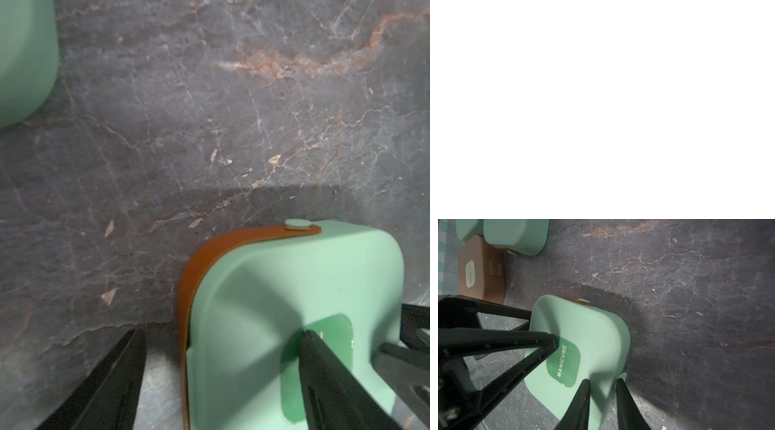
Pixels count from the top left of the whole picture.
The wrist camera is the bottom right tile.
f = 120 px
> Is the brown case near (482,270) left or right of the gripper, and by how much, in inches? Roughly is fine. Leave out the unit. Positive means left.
8
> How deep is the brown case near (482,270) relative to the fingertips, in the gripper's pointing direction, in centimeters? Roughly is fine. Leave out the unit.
13
